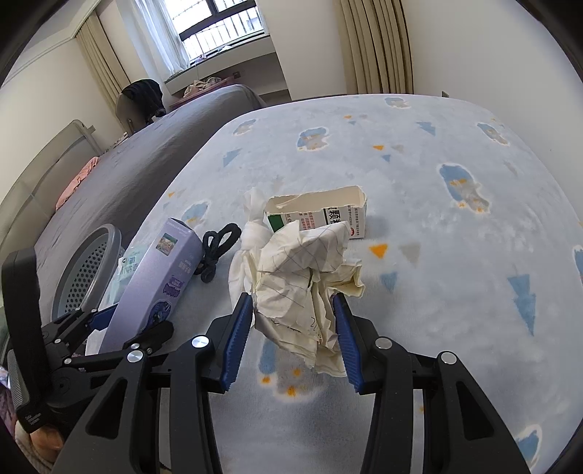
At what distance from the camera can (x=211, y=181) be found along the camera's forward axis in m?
0.324

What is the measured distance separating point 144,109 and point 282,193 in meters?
2.158

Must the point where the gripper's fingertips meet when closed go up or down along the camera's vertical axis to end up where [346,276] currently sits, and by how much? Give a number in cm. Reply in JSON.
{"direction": "up", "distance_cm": 2.2}

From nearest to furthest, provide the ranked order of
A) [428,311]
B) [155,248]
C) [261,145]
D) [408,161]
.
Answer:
[428,311] → [155,248] → [408,161] → [261,145]

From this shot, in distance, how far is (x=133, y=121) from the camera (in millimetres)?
1418

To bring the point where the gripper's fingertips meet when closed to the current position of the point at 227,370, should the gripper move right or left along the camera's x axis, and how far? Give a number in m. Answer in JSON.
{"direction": "left", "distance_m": 0.024}

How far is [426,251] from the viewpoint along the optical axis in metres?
0.164

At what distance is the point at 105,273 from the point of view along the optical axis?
255mm

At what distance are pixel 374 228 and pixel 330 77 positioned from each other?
188.4cm

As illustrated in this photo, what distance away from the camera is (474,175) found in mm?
197

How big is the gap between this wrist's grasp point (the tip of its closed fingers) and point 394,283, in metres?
0.082

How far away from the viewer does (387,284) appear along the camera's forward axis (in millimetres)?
159

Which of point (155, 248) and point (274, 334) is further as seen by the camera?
point (155, 248)

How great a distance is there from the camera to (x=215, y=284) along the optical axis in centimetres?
20.1

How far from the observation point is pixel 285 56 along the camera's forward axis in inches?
52.89

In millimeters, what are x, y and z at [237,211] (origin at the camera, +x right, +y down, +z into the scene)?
(-65, -44, 258)

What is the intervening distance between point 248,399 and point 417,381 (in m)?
0.120

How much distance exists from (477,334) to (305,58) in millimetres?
2014

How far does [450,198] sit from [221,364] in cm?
24.2

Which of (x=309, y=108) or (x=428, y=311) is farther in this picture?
(x=309, y=108)

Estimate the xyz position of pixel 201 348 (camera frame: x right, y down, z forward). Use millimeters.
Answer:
(-33, 36, 70)

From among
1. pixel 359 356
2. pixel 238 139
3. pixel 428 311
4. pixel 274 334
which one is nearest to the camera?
pixel 359 356

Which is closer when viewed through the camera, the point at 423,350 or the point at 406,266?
the point at 423,350

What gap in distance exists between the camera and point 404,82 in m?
1.169

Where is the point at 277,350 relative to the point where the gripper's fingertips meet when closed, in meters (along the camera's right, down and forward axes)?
(-0.012, 0.037, 0.022)

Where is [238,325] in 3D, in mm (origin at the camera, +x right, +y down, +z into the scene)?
(-23, 32, 88)

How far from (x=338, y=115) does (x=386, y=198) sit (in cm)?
25.8
